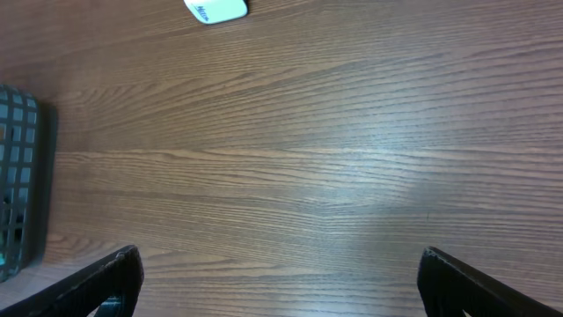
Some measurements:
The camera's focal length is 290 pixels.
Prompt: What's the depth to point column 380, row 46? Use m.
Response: 0.385

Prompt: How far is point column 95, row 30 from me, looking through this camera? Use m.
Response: 0.570

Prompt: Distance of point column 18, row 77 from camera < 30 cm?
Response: nope

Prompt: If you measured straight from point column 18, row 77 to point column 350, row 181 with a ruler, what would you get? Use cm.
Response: 75.7

